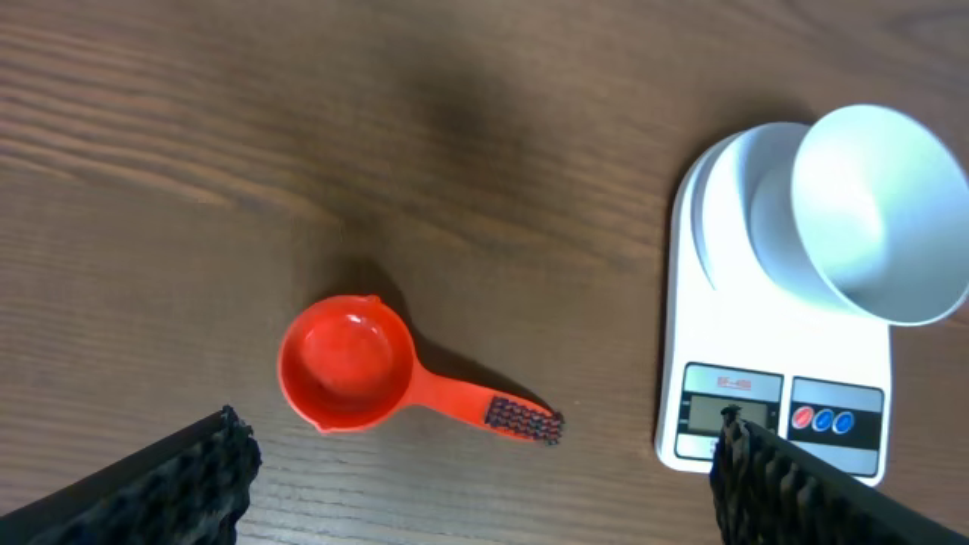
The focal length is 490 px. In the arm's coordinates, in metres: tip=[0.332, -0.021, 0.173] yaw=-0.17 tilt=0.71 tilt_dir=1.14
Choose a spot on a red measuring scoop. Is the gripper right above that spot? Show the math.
Red measuring scoop: at (355, 377)
Going straight down, the gripper lands at: (416, 407)
Error right in the image ≈ -0.032 m
Error up in the image ≈ 0.015 m
Image right, in the arm's axes = (cos(yaw), sin(yaw)) = (cos(-0.17), sin(-0.17)) = (0.986, -0.169)
Image up, in the arm's axes = (-sin(yaw), cos(yaw)) = (0.169, 0.986)
Move = error right · image right + error up · image up = -0.032 · (0.986, -0.169) + 0.015 · (0.169, 0.986) = (-0.029, 0.020) m
Goal = tip + move = (0.332, -0.021) + (-0.029, 0.020) = (0.303, -0.001) m
Length of the move = √((-0.029)² + 0.020²) = 0.035 m
Lined up (within 0.02 m)? 0.035 ≥ 0.02, so no
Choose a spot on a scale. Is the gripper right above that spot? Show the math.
Scale: at (778, 356)
Going straight down, the gripper lands at: (416, 407)
Error right in the image ≈ 0.215 m
Error up in the image ≈ 0.030 m
Image right, in the arm's axes = (cos(yaw), sin(yaw)) = (cos(-0.17), sin(-0.17)) = (0.986, -0.169)
Image up, in the arm's axes = (-sin(yaw), cos(yaw)) = (0.169, 0.986)
Move = error right · image right + error up · image up = 0.215 · (0.986, -0.169) + 0.030 · (0.169, 0.986) = (0.217, -0.007) m
Goal = tip + move = (0.332, -0.021) + (0.217, -0.007) = (0.549, -0.028) m
Length of the move = √(0.217² + (-0.007)²) = 0.217 m
Lined up (within 0.02 m)? 0.217 ≥ 0.02, so no
